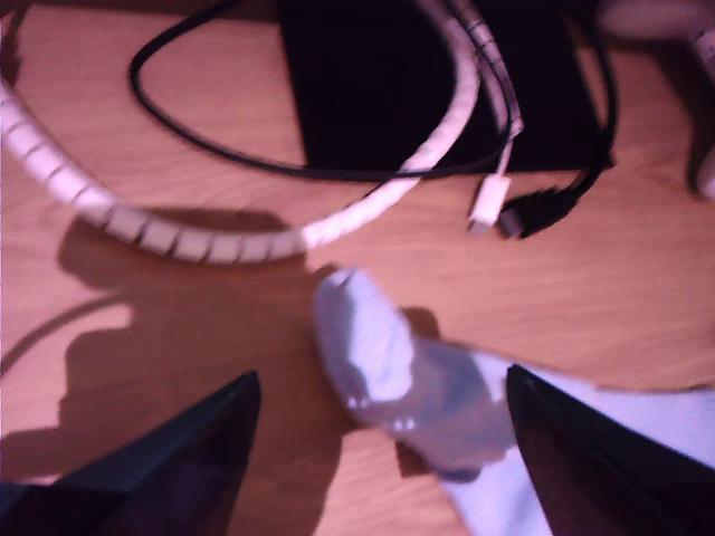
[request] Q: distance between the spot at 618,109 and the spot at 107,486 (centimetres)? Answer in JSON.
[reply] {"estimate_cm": 31.0}
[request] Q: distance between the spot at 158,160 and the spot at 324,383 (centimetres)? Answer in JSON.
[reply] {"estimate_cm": 11.7}
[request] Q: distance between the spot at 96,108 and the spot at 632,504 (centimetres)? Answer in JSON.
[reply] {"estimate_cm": 23.2}
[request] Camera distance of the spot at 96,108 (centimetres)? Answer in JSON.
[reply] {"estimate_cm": 21.5}
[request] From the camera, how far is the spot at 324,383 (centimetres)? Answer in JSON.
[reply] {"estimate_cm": 20.3}
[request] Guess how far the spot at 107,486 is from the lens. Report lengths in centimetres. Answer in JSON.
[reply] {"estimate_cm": 7.9}
